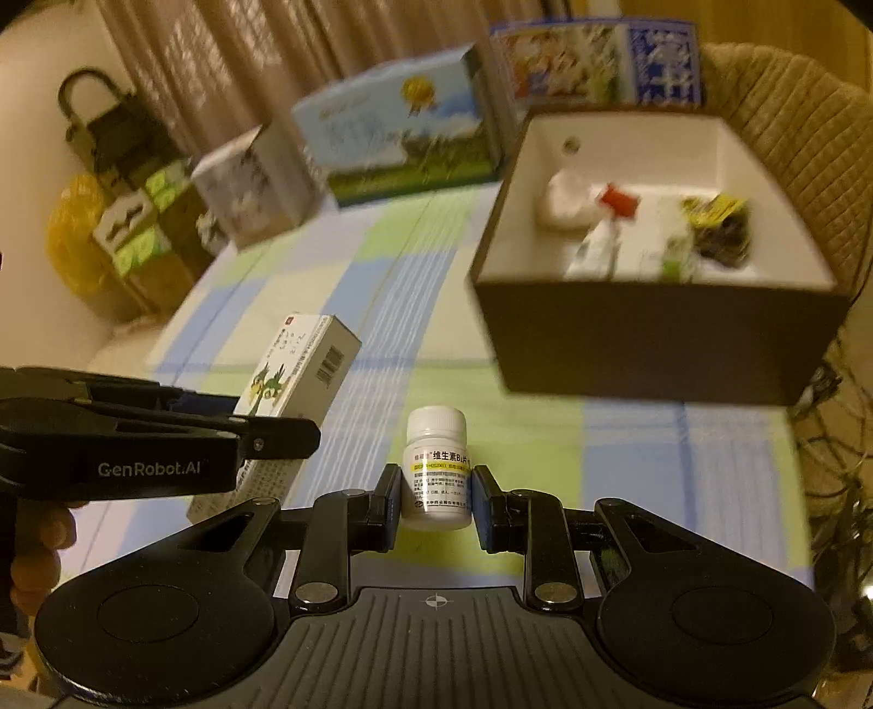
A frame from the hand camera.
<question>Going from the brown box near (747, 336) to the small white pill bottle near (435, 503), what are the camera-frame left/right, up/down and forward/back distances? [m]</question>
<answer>0.187 m to the left, then 0.066 m down, then 0.065 m back.</answer>
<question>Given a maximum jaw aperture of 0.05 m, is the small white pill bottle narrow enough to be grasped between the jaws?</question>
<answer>Yes.</answer>
